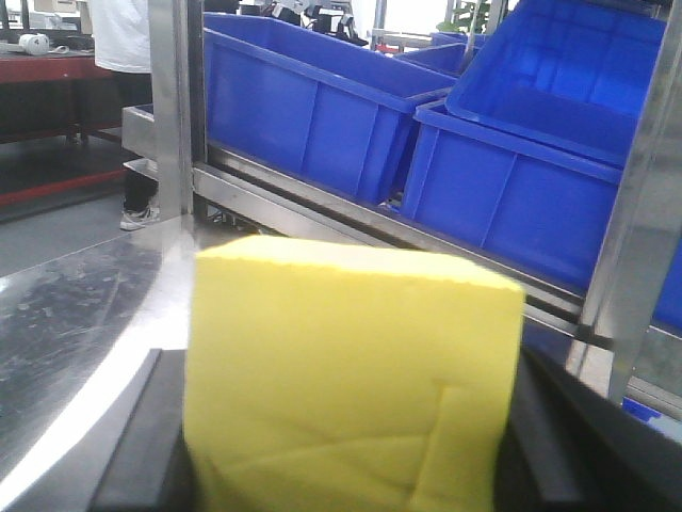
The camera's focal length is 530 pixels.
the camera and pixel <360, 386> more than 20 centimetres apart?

No.

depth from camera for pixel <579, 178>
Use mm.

618 millimetres.

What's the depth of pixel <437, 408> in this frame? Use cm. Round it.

The depth is 8 centimetres.

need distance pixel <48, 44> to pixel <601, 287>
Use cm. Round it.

Roughly 184 centimetres in a straight line.

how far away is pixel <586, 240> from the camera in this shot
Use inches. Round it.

Looks like 25 inches.

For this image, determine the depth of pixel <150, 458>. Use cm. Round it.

8 centimetres from the camera.

